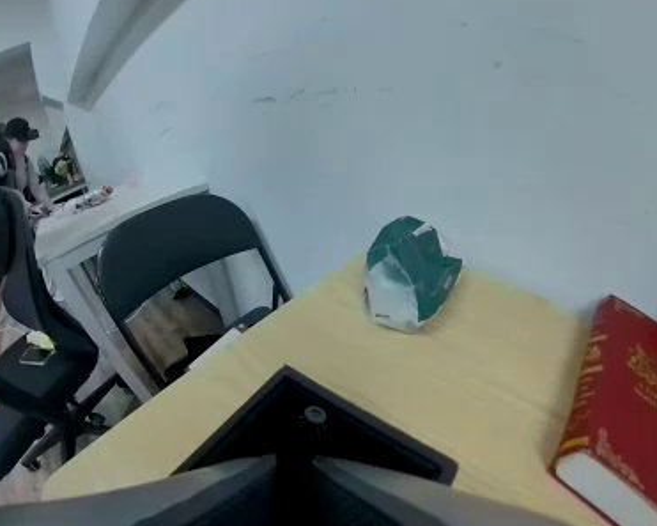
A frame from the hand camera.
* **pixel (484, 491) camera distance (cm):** 15.0
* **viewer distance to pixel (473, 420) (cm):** 20.6
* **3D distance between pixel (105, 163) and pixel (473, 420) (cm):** 277.4
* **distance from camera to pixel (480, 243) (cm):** 41.2
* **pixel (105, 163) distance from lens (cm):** 183.6
